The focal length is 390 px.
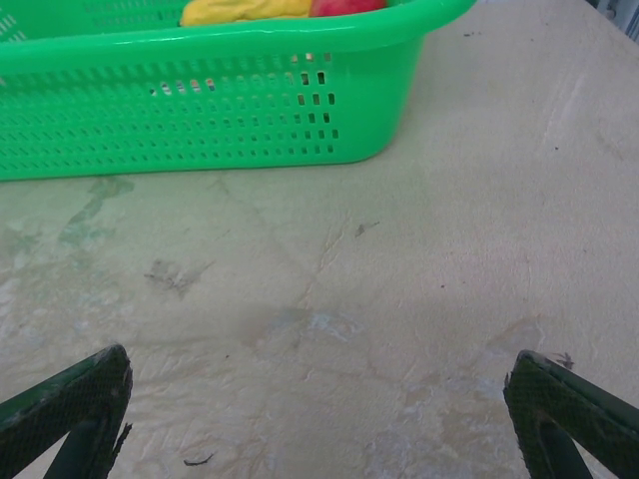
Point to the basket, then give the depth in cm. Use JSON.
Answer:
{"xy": [200, 110], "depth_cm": 19.4}

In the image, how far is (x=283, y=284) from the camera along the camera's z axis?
190 mm

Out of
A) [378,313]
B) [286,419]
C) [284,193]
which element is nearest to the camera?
[286,419]

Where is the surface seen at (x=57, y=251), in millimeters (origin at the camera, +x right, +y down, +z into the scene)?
(-147, 8, 220)

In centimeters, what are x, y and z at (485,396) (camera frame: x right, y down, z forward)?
(6.4, 6.1, 14.8)

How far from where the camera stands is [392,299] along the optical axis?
0.178 metres

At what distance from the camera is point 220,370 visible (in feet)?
0.545

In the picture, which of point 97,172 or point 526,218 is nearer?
point 526,218

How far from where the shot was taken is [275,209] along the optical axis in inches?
8.75

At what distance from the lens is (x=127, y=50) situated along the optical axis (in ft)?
0.502

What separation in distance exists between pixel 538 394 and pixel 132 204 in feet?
0.753

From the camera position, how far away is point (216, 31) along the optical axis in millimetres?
148

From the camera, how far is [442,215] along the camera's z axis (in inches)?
8.13

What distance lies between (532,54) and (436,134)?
131mm

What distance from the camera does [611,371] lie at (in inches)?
5.85

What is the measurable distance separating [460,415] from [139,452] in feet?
0.402

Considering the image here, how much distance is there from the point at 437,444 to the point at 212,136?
178 millimetres

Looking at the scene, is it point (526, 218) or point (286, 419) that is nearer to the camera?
point (286, 419)
